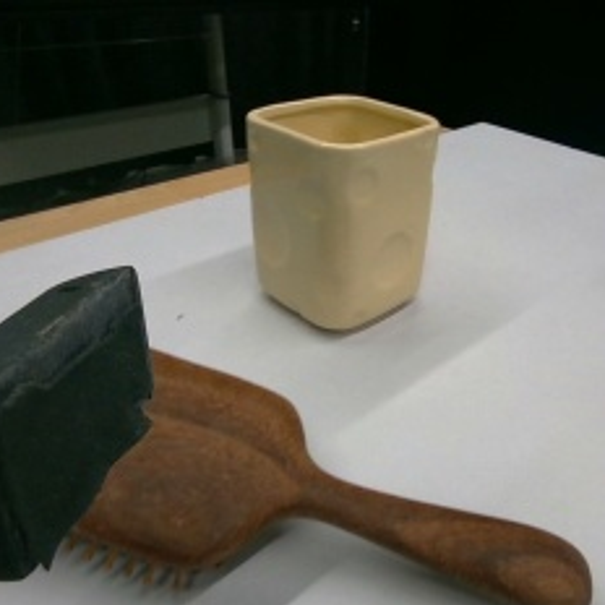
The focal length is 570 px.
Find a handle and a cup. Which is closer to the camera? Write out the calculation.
Handle: at (504, 556), depth ~ 18.6 cm
Cup: at (340, 149), depth ~ 25.9 cm
Compare the depths: 18.6 < 25.9
Closer: handle
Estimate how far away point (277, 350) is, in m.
0.311
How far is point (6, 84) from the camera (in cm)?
155.8
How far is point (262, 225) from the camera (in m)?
0.317
